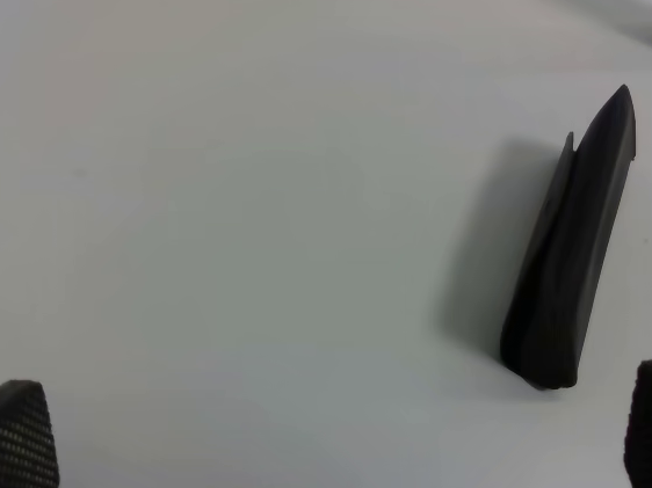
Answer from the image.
[request] Estimate the distance between the camera and point (593, 296). Answer in inches.
[reply] 15.0
[request] Please verify whether the lens is less than 9.8in from point (471, 337).
[reply] no
[request] Let me know the depth of point (201, 21). Answer in inches.
[reply] 21.1
[request] Which is the far one, point (22, 362) or point (382, 201)?
[reply] point (382, 201)
[request] Give an estimate of the distance between point (207, 256) and point (22, 362). Answer in inches.
[reply] 4.5
[request] how far point (471, 337) from point (593, 296)
Answer in inches.
[reply] 2.7
[request] Estimate the true distance between point (382, 201) and point (273, 402). Answer in inches.
[reply] 5.9
[request] Point (273, 402) — depth, in inches?
[reply] 14.7
